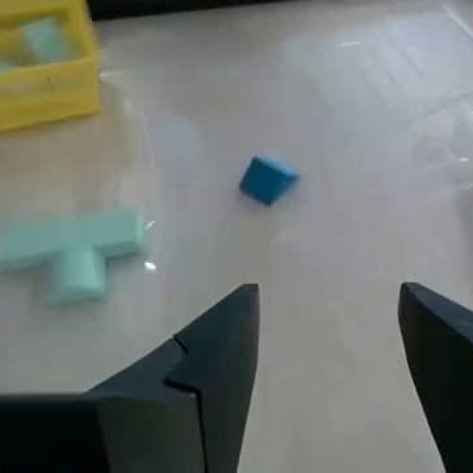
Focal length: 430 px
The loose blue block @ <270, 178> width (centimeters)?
Approximately 3.4 cm.
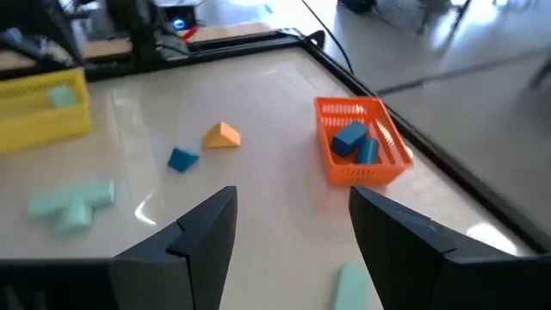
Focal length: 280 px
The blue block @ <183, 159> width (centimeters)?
Approximately 3.5 cm.
